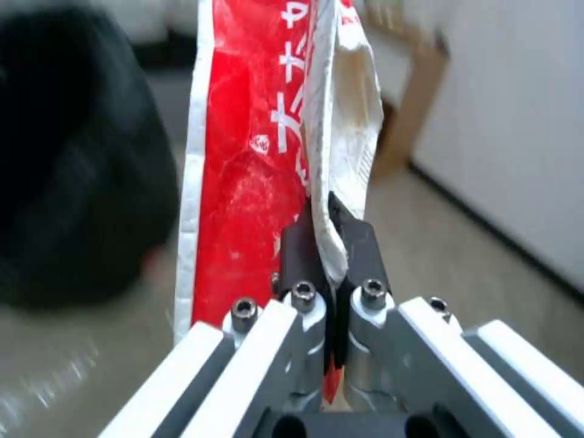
What is the depth value of the spot at (x=463, y=253)?
Answer:
It's 112.2 cm away.
The spot at (x=463, y=253) and the spot at (x=517, y=318): distance?
Answer:
It comes to 23.3 cm.
Does the spot at (x=421, y=180) appear closer to the camera than the spot at (x=505, y=104) in this picture? Answer yes or no.
Answer:
no
The spot at (x=441, y=130) is further than the spot at (x=517, y=318) by how much?
Answer:
36.8 cm behind.
The spot at (x=528, y=229) — depth?
Answer:
It's roughly 117.6 cm from the lens.
If you measured straight from the spot at (x=505, y=104) to the spot at (x=421, y=180) with a ruler, what would you get?
Answer:
Looks like 39.5 cm.
Please report the distance between the lens and the spot at (x=451, y=120).
Answer:
The camera is 129.6 cm from the spot at (x=451, y=120).
